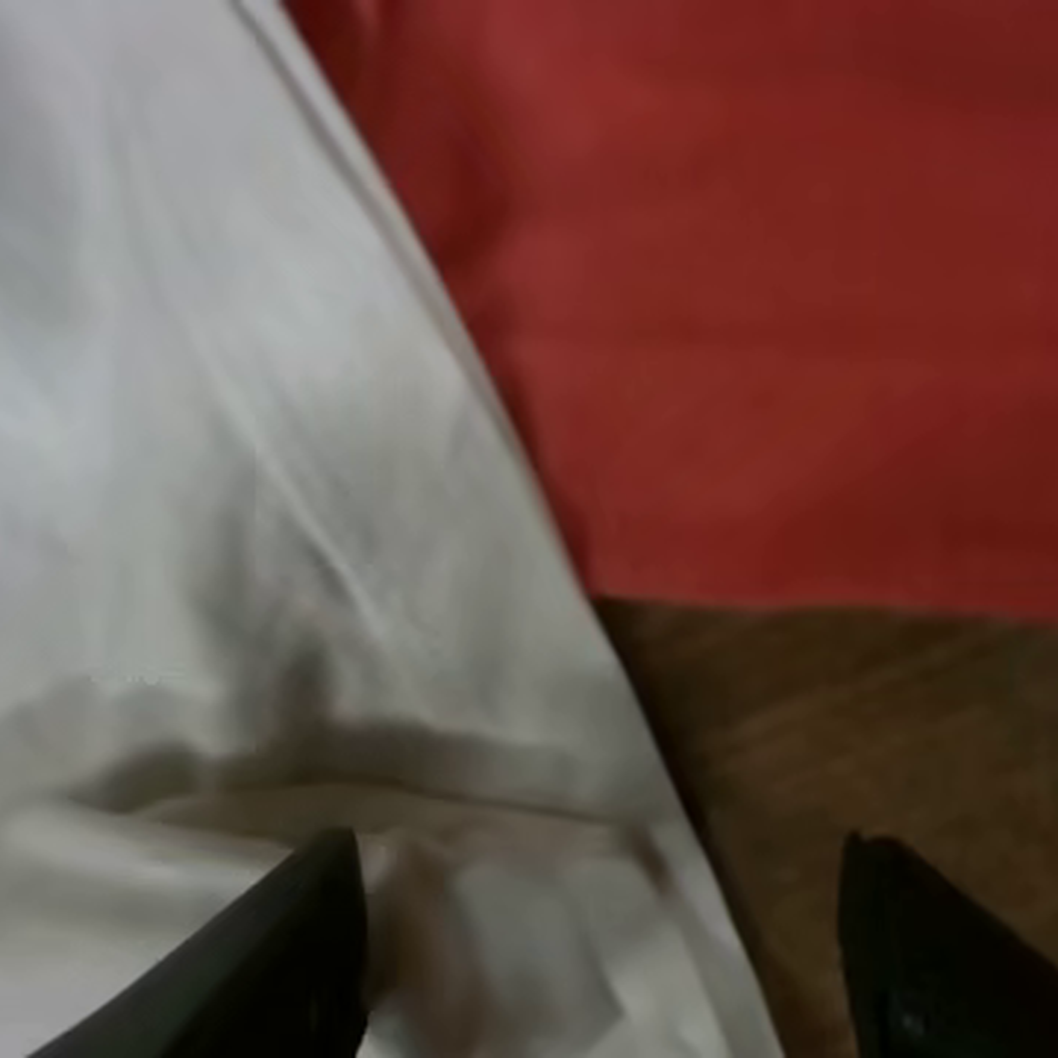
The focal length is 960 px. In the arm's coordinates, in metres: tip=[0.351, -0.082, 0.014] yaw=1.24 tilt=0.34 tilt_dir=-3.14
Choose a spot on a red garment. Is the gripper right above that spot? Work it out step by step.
Red garment: at (1027, 307)
Going straight down, the gripper lands at: (646, 782)
Offset right in the image ≈ 0.042 m
Offset up in the image ≈ 0.058 m
Image right, in the arm's axes = (cos(yaw), sin(yaw)) = (cos(1.24), sin(1.24)) = (0.325, 0.946)
Image up, in the arm's axes = (-sin(yaw), cos(yaw)) = (-0.946, 0.325)
Move = offset right × image right + offset up × image up = 0.042 × (0.325, 0.946) + 0.058 × (-0.946, 0.325) = (-0.041, 0.059) m
Target = tip + move = (0.351, -0.082) + (-0.041, 0.059) = (0.310, -0.023) m
Distance to move = √((-0.041)² + 0.059²) = 0.072 m
Lined up (within 0.02 m)? 0.072 ≥ 0.02, so no
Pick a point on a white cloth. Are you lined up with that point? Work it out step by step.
White cloth: at (139, 603)
Going straight down, the gripper lands at: (646, 782)
Offset right in the image ≈ -0.069 m
Offset up in the image ≈ 0.021 m
Image right, in the arm's axes = (cos(yaw), sin(yaw)) = (cos(1.24), sin(1.24)) = (0.325, 0.946)
Image up, in the arm's axes = (-sin(yaw), cos(yaw)) = (-0.946, 0.325)
Move = offset right × image right + offset up × image up = -0.069 × (0.325, 0.946) + 0.021 × (-0.946, 0.325) = (-0.042, -0.058) m
Target = tip + move = (0.351, -0.082) + (-0.042, -0.058) = (0.309, -0.140) m
Distance to move = √((-0.042)² + (-0.058)²) = 0.072 m
Lined up (within 0.02 m)? 0.072 ≥ 0.02, so no
